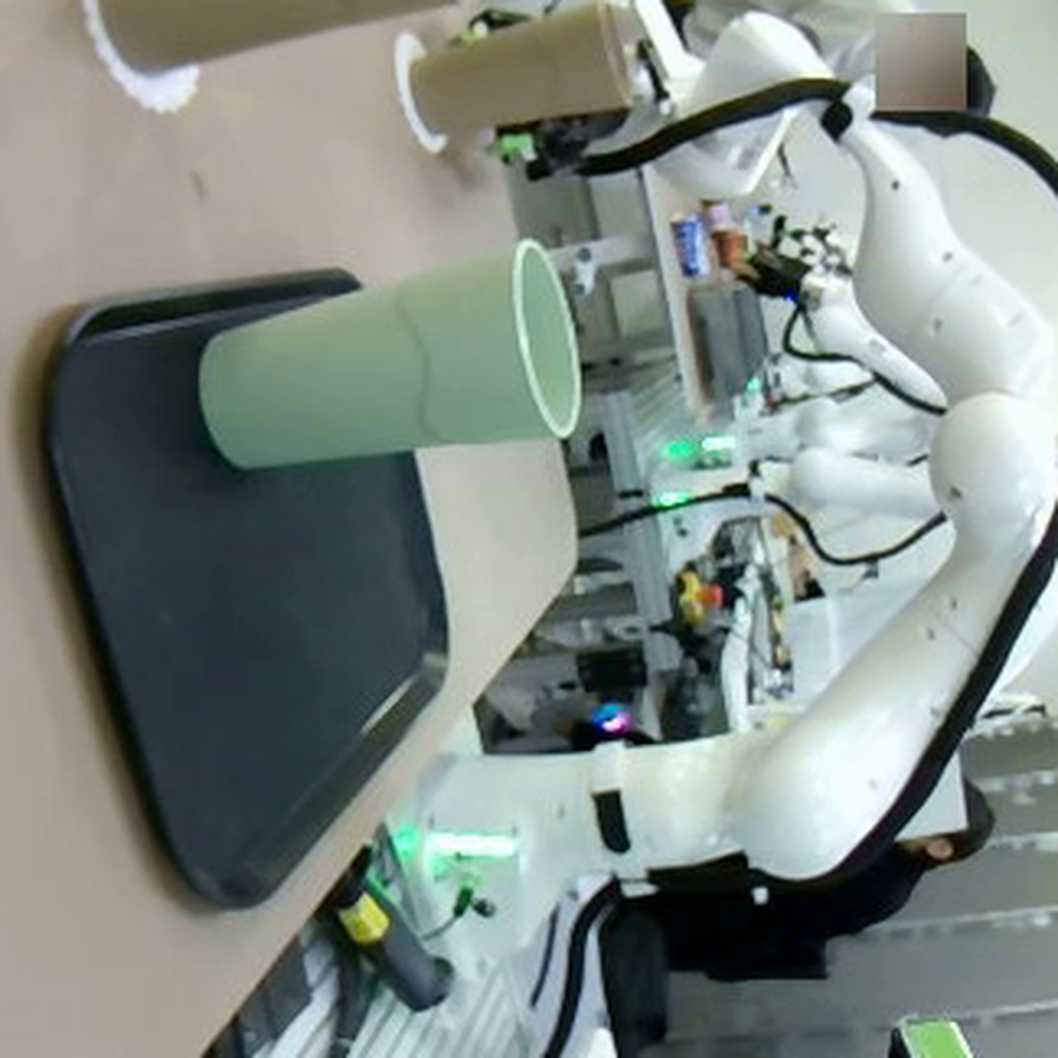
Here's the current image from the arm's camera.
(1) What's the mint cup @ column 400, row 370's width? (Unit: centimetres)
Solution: About 7.1 cm
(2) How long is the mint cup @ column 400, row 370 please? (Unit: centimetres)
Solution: About 17.3 cm
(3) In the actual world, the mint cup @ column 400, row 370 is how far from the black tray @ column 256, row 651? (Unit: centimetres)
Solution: About 15.2 cm
